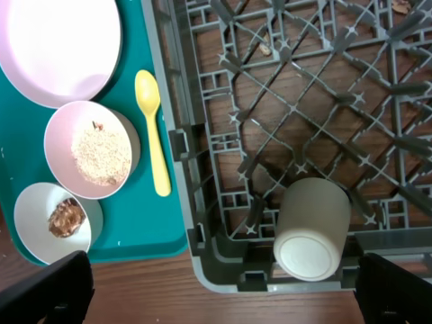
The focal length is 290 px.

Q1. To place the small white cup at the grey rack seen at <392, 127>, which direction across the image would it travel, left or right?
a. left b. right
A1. b

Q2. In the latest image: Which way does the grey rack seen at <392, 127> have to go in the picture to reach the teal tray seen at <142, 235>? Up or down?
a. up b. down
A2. b

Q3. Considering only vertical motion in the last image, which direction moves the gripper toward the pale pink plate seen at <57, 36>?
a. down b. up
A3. b

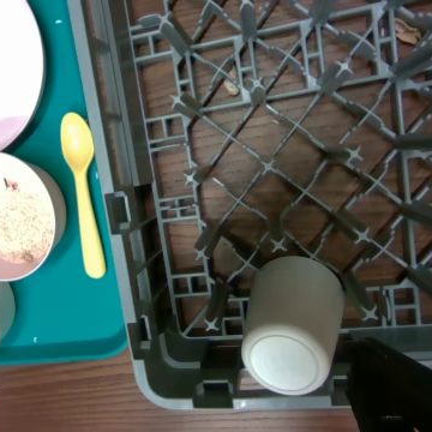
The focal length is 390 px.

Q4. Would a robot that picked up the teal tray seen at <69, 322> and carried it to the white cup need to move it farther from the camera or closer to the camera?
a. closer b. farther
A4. a

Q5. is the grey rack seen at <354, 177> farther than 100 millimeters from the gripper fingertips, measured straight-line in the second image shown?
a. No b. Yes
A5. b

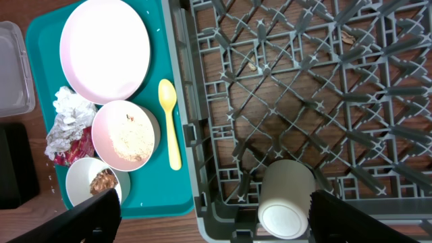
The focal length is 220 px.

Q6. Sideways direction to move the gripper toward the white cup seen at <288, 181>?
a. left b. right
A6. b

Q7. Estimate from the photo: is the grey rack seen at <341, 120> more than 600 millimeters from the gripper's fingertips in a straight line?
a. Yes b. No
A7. b

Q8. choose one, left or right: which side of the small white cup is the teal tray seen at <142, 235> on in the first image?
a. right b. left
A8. a

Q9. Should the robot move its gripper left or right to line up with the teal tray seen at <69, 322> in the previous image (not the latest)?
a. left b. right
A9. a

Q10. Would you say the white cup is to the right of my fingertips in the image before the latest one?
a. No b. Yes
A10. b

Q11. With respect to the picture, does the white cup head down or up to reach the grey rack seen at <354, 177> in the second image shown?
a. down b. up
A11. b

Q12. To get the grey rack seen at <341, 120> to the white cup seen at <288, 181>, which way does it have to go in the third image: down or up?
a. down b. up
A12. a

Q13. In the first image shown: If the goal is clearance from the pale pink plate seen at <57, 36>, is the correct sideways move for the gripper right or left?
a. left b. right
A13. b

